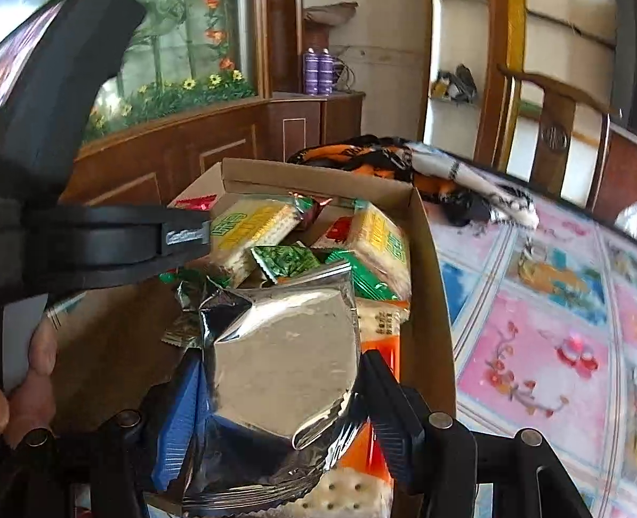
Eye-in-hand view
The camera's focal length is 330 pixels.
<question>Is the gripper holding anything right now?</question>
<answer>Yes, it has a shiny silver packet between its jaws.</answer>
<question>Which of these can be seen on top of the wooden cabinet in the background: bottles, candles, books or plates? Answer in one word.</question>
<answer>Bottles</answer>
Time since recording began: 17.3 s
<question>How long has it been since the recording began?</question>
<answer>17.3 seconds</answer>
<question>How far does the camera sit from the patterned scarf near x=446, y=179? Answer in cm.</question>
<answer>Somewhere near 37.4 centimeters.</answer>
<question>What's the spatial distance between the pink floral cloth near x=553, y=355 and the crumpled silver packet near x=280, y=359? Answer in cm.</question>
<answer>About 21.6 centimeters.</answer>
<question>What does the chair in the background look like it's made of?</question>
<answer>The chair appears to be made of brown wood.</answer>
